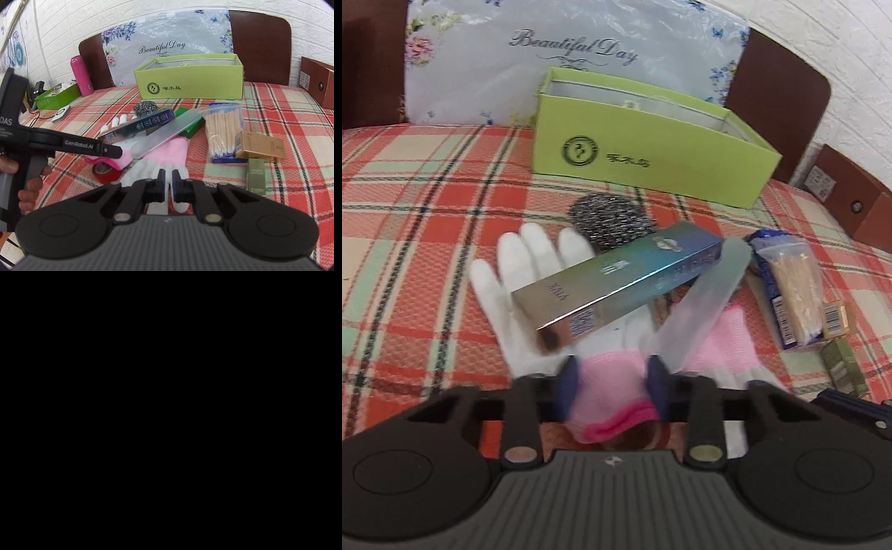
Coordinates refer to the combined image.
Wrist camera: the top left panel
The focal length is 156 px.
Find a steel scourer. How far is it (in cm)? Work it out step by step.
Location: (146, 108)
Edges: (133, 111), (156, 104)
Size in pixels = sqrt((156 - 133)**2 + (111 - 104)**2) = 24 px
Physical size ~ 5.1 cm
Depth = focal length * physical size / size in pixels = 156 * 5.1 / 24 = 33.1 cm
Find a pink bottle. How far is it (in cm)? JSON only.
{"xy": [81, 75], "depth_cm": 58.2}
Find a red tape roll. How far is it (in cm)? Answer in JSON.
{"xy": [106, 173], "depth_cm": 21.4}
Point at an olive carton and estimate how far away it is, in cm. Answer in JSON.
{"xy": [257, 175], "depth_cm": 16.6}
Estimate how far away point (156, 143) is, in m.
0.247
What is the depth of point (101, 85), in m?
0.655
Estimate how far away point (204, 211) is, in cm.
6.0
